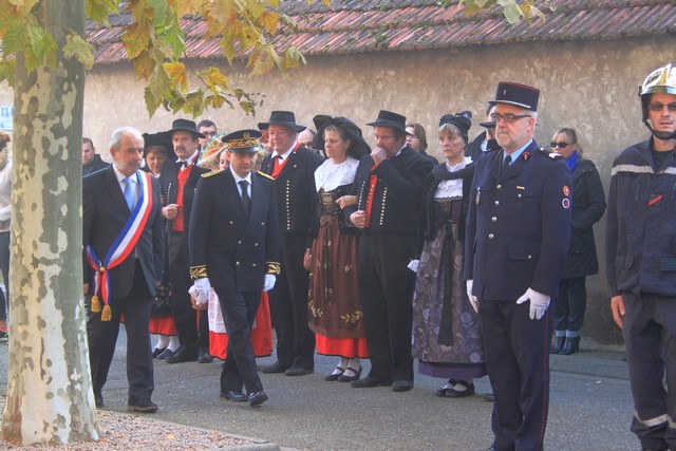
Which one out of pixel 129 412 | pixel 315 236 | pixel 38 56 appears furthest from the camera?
pixel 315 236

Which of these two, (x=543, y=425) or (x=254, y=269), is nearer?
(x=543, y=425)

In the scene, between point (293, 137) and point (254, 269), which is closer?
point (254, 269)

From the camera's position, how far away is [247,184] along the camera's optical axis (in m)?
9.48

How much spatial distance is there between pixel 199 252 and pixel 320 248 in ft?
5.27

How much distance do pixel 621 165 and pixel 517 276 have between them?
2.80 ft

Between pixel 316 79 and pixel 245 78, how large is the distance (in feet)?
4.39

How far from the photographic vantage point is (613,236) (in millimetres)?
7227

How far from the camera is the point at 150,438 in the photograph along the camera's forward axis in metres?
7.38

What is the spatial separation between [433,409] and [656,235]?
2647mm

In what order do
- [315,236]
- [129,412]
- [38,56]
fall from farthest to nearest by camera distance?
1. [315,236]
2. [129,412]
3. [38,56]

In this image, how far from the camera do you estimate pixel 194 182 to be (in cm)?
1147

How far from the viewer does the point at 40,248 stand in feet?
23.0

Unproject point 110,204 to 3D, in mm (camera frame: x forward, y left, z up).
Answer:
(8898, 1572, 146)

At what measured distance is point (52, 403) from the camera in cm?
712

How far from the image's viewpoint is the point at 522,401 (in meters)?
7.11

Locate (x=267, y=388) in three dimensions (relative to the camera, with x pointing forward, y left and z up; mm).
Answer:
(10031, 547, -1267)

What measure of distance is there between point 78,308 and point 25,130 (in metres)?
1.03

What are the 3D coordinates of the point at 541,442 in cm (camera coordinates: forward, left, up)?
(700, -111, -118)

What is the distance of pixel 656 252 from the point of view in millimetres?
6887

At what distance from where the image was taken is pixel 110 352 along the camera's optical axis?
9070 mm

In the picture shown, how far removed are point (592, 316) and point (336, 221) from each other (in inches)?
125
